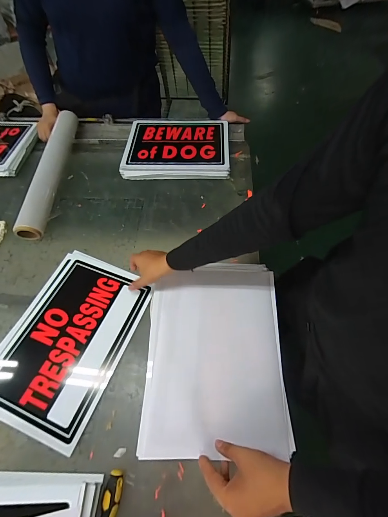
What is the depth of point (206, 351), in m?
0.498
